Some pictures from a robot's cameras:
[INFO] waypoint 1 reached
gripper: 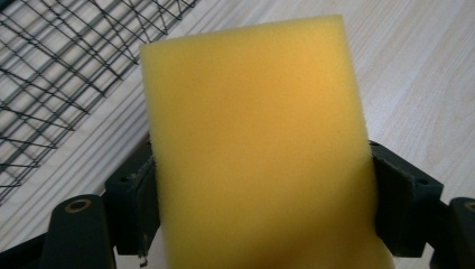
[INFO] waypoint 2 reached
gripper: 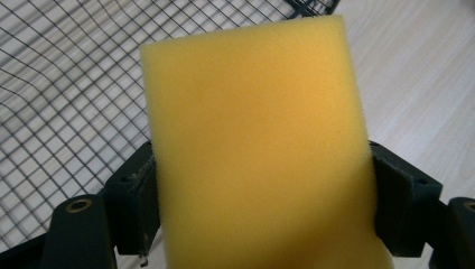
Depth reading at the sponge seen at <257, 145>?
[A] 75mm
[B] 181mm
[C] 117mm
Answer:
[A]
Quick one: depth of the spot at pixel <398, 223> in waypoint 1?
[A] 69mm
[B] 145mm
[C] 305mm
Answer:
[A]
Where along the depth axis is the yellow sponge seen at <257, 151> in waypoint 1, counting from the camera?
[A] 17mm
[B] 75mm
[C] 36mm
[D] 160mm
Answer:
[B]
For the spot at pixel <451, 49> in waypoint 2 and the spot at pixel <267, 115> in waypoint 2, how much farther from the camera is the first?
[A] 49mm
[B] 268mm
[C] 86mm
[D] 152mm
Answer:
[D]
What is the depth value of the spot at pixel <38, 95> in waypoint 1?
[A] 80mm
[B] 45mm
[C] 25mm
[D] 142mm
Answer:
[D]
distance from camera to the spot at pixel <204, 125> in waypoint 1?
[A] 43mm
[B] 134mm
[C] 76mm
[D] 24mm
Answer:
[C]
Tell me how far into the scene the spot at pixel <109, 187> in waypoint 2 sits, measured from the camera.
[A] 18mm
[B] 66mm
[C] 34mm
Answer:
[B]
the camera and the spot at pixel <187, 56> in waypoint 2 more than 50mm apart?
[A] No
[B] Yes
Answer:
[B]
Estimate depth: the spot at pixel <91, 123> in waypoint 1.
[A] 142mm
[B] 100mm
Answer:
[A]
